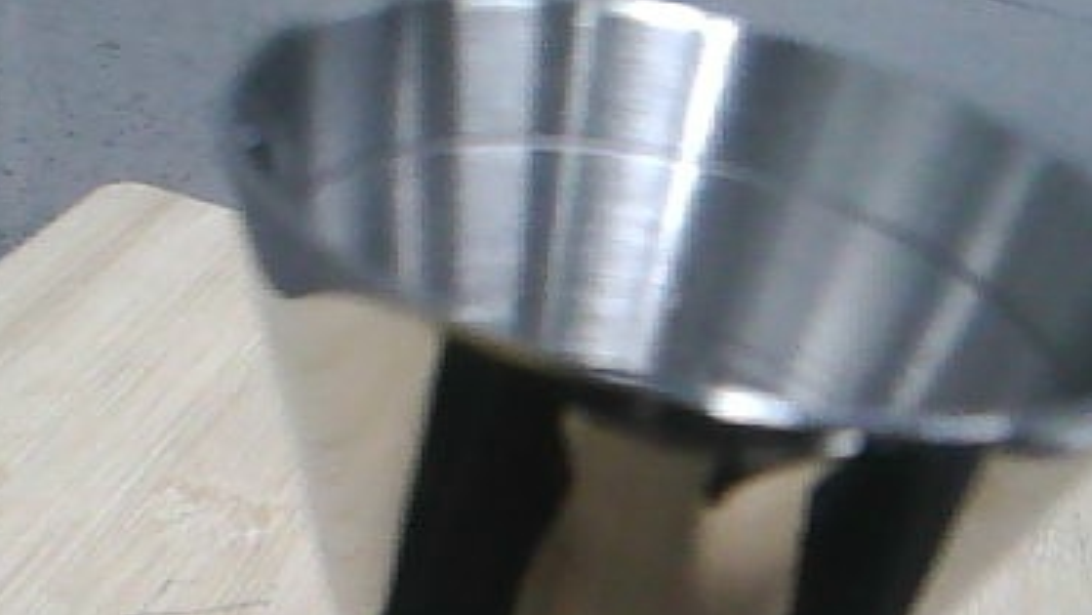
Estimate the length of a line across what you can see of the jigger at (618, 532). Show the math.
Real span: about 3.6 cm
Endpoints: (329, 575), (1079, 464)
Span in the image = sqrt((1079 - 329)^2 + (575 - 464)^2) = 758 px
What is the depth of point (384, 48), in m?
0.08
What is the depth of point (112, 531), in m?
0.21
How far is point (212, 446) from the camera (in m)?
0.24
